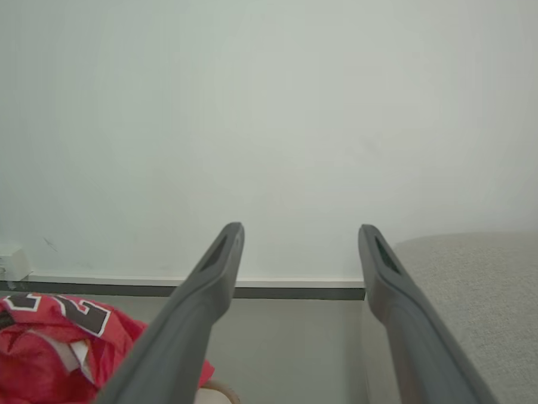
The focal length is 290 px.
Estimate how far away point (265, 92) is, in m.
0.625
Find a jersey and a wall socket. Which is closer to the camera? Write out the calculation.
Jersey: at (42, 339), depth ≈ 23.5 cm
Wall socket: at (6, 261), depth ≈ 81.5 cm
Comparison: 23.5 < 81.5
Answer: jersey
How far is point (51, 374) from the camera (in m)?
0.231
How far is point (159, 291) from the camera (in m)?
0.857
